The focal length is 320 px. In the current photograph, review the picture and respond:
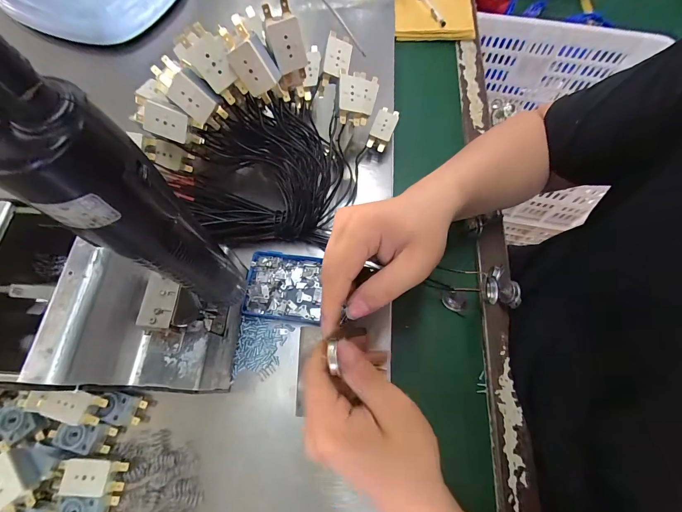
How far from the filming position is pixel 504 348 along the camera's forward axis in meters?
0.350

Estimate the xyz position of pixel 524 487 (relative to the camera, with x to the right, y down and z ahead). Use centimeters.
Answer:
(17.1, 21.6, 30.2)

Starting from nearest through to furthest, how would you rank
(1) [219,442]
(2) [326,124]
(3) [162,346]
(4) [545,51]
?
(3) [162,346] < (1) [219,442] < (2) [326,124] < (4) [545,51]

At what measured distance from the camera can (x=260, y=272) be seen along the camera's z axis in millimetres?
354

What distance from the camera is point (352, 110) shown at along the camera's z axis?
1.072ft

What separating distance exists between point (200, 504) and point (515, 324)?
0.348m

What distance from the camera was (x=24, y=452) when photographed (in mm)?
278

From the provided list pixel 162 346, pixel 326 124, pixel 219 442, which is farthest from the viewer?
pixel 326 124

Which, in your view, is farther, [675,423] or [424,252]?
[675,423]

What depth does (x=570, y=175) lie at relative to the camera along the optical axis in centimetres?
35.7

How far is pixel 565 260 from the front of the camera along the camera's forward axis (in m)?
0.351

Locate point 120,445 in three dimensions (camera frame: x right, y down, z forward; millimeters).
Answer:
(-205, 176, 301)

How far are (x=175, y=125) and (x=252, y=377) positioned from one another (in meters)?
0.247

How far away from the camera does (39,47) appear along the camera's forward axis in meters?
0.536

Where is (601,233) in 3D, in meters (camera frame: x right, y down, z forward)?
(0.272, -0.024, 0.338)

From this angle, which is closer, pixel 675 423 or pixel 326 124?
pixel 675 423

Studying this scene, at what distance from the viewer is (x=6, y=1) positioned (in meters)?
0.498

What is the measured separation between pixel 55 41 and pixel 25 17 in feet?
0.147

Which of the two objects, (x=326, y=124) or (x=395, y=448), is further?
(x=326, y=124)

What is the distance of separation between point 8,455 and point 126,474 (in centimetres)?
9.0

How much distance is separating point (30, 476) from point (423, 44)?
714mm

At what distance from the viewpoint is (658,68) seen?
0.849 ft

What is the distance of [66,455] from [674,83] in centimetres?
59.2
